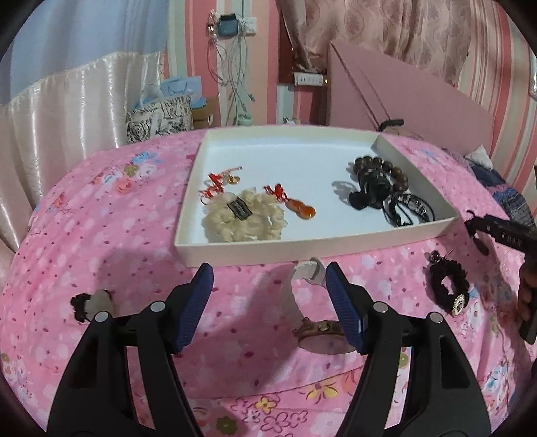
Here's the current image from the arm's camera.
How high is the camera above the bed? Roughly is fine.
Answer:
16 centimeters
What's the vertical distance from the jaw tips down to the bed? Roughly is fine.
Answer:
4 centimeters
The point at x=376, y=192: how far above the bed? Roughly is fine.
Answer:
3 centimeters
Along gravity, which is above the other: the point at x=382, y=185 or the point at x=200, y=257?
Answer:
the point at x=382, y=185
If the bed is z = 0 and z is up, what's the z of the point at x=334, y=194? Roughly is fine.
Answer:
0 centimeters
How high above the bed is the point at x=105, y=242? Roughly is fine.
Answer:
0 centimeters
